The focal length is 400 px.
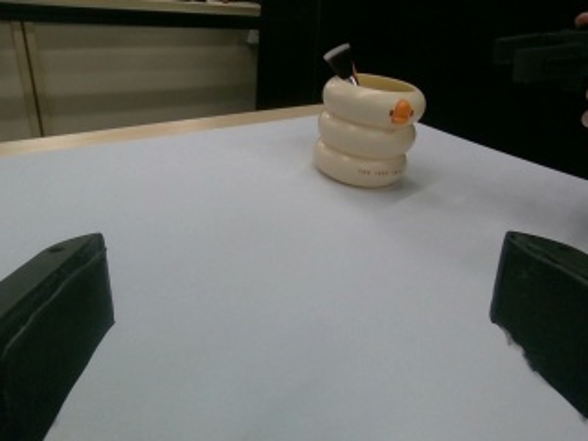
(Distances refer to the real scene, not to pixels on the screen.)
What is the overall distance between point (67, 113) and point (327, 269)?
1445mm

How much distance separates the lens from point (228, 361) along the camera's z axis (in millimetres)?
205

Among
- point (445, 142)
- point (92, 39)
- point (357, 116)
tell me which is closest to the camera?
point (357, 116)

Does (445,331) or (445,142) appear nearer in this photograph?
(445,331)

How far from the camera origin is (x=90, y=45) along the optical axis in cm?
133.4

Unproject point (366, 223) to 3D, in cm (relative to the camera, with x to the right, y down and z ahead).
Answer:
(6.2, 0.2, 35.4)

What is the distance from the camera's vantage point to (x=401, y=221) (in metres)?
0.37

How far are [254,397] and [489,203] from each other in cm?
34.5

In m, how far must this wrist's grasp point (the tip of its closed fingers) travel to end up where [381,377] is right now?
0.13

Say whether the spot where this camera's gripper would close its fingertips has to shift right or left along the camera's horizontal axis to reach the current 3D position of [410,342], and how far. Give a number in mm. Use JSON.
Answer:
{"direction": "right", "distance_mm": 67}

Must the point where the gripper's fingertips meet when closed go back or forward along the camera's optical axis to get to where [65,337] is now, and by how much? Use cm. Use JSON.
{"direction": "back", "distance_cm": 4.2}

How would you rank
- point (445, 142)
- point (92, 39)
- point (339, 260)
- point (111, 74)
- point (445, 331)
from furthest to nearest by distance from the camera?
1. point (111, 74)
2. point (92, 39)
3. point (445, 142)
4. point (339, 260)
5. point (445, 331)

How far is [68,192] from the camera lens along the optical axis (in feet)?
1.06

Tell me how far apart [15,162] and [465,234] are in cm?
42.0

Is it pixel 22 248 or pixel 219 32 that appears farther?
pixel 219 32

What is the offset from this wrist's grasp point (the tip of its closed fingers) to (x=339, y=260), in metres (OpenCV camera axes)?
(0.032, 0.023, 0.187)

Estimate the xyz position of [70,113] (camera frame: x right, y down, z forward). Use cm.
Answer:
(-81.6, -39.4, 138.3)

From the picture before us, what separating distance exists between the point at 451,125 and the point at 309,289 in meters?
1.01

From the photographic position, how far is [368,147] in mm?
391

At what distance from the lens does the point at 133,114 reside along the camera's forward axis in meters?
1.54

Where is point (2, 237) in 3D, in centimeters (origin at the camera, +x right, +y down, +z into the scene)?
(-20.2, 1.2, 25.8)

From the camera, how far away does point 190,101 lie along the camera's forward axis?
1.69m

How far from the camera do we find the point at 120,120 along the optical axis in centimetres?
152.0

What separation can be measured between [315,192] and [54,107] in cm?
133.7

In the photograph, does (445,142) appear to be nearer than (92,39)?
Yes

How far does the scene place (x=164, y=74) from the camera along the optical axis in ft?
5.12

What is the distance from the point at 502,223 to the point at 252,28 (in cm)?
117.1
